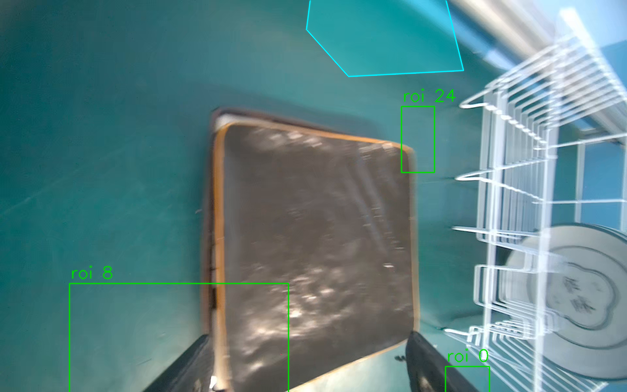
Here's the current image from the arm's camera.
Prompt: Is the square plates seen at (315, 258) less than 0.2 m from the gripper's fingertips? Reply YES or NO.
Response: YES.

